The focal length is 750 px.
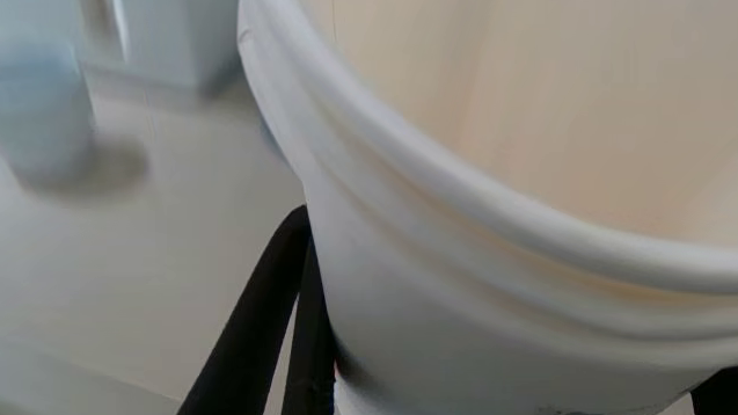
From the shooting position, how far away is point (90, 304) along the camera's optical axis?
1.581 feet

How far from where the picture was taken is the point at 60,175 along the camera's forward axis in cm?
56.4

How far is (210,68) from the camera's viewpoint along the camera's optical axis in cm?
64.3

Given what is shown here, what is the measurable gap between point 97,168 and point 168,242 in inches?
4.10

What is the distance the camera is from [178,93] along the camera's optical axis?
2.136 ft

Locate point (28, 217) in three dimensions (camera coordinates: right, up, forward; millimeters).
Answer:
(-233, -8, 544)

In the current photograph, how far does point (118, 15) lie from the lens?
0.633m

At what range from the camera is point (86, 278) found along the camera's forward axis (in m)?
0.498

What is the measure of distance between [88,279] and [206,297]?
0.254 ft

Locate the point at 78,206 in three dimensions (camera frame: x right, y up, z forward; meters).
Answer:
(-0.203, 0.000, 0.553)

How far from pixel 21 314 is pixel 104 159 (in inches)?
6.17

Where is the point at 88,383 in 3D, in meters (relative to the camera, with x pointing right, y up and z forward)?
(-0.164, -0.104, 0.456)

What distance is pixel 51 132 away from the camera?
21.33 inches

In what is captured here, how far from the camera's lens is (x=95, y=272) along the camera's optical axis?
0.504 meters

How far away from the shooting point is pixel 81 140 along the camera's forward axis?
0.558 metres
